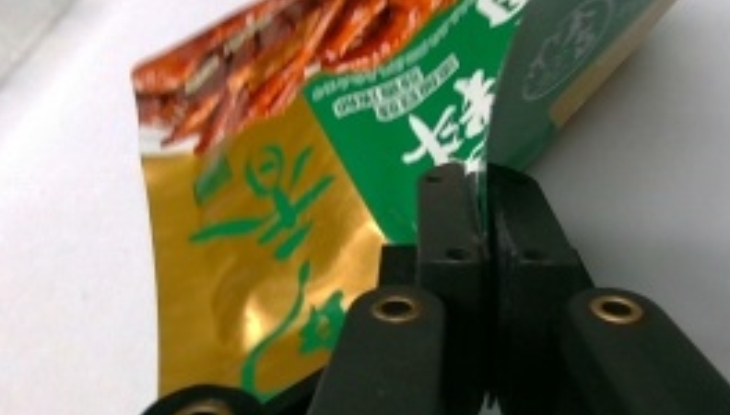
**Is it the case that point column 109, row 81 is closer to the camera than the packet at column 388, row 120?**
No

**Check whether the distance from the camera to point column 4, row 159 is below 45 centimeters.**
Yes

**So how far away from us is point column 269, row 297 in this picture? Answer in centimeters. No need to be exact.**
16 centimeters

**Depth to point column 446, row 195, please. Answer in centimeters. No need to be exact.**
10 centimeters

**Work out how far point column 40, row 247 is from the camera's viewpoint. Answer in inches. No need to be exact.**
9 inches

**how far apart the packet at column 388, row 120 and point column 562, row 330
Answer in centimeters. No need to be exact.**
11 centimeters

